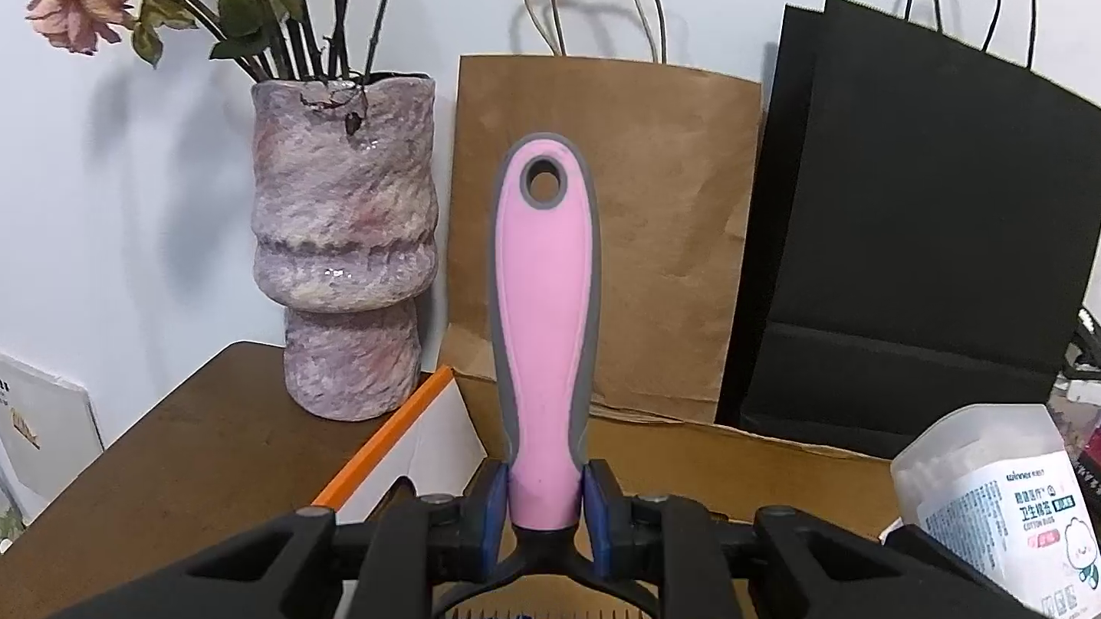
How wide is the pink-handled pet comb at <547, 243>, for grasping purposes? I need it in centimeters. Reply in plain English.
In reality, the pink-handled pet comb at <547, 243> is 2.6 cm wide.

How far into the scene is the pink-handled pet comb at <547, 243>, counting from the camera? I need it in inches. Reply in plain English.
The pink-handled pet comb at <547, 243> lies at roughly 5.6 in from the camera.

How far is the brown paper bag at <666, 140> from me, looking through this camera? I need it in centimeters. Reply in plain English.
In camera coordinates, the brown paper bag at <666, 140> has a depth of 33.0 cm.

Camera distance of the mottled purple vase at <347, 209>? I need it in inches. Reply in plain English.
The depth of the mottled purple vase at <347, 209> is 12.4 in.

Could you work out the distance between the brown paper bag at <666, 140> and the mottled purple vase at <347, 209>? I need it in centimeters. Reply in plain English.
The actual distance between the brown paper bag at <666, 140> and the mottled purple vase at <347, 209> is close to 19.5 cm.

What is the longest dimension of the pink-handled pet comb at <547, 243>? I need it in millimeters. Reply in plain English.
Measured along its longest side, the pink-handled pet comb at <547, 243> is about 101 mm.

